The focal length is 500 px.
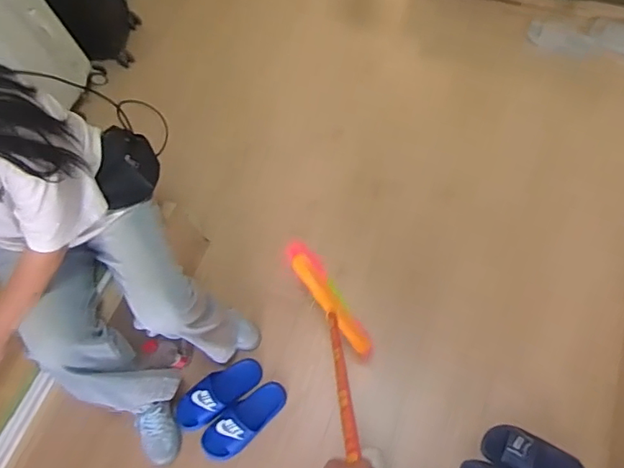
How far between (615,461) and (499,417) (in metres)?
0.35

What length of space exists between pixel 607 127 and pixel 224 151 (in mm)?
1708

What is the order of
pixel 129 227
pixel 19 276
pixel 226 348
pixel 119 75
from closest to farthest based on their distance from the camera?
pixel 19 276
pixel 129 227
pixel 226 348
pixel 119 75

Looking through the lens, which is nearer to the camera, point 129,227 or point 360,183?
point 129,227

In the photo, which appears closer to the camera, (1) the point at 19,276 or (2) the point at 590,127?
(1) the point at 19,276

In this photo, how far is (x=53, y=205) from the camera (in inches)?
39.86

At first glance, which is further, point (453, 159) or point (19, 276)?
point (453, 159)

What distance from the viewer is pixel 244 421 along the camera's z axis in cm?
153.5

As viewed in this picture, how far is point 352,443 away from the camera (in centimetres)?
71.1

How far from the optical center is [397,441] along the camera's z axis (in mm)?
1513

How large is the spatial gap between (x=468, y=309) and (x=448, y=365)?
0.710 feet

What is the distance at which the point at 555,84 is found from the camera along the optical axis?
2.22 m

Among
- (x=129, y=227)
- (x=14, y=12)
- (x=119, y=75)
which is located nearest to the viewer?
(x=129, y=227)

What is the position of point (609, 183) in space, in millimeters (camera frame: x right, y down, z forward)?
(1371, -231, 2211)

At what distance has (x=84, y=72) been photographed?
2.04m

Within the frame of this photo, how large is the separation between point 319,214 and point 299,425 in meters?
0.71

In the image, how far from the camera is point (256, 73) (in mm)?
2314

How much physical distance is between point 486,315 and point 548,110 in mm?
1168

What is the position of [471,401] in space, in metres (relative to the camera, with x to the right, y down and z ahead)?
(0.497, 0.522, 1.523)

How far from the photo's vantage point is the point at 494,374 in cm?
153.9

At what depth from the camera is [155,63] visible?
7.218ft

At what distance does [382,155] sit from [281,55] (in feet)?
2.64

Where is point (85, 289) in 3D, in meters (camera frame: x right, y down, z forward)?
(-0.581, 0.142, 1.317)
